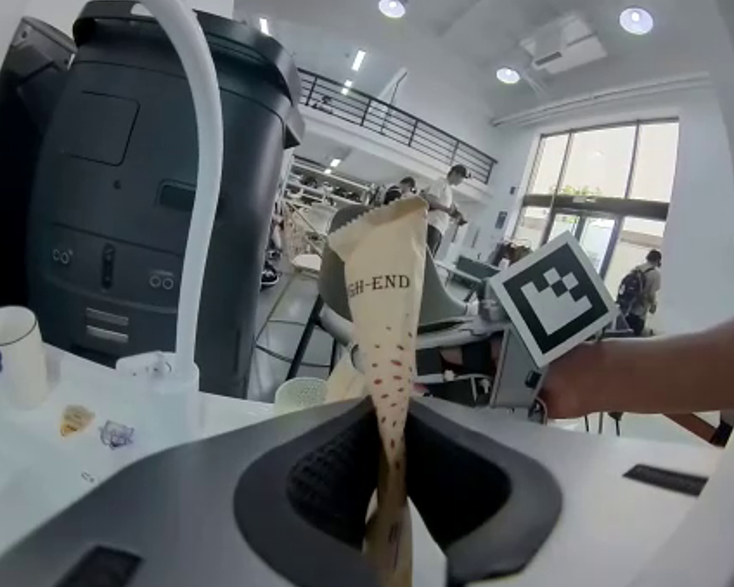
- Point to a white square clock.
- Not visible.
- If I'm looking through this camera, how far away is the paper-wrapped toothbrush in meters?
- Approx. 0.10 meters.
